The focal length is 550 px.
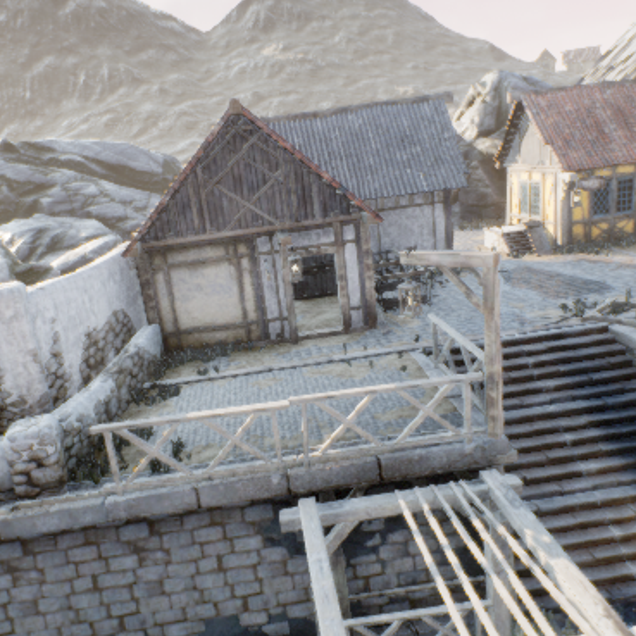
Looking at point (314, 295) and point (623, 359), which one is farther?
point (314, 295)

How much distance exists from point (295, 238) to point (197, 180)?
280 centimetres

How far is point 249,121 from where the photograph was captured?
41.2 ft

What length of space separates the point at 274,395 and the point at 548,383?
596 cm

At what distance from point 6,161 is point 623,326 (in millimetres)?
28925

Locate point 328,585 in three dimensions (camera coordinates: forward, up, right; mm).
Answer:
(6691, -3150, 95)

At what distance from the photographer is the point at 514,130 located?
886 inches

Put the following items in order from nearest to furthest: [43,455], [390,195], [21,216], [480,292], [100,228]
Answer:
[43,455], [480,292], [390,195], [100,228], [21,216]

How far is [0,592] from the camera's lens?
8.56 meters

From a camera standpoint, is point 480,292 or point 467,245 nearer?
point 480,292

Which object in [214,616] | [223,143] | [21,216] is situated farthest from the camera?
[21,216]

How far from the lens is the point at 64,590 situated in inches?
342

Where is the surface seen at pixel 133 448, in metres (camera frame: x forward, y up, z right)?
(9.83, -2.35, -3.36)

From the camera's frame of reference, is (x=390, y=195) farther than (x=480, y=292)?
Yes

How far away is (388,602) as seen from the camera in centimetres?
936

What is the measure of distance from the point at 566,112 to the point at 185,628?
2071 cm

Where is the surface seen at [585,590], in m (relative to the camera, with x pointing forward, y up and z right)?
(6.36, -2.95, 2.88)

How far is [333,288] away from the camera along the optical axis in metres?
18.4

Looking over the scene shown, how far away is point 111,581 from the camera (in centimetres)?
876

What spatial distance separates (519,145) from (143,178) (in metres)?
20.3

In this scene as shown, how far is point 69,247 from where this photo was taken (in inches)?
865

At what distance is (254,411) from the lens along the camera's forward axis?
8320 millimetres

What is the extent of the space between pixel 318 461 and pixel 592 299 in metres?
10.1
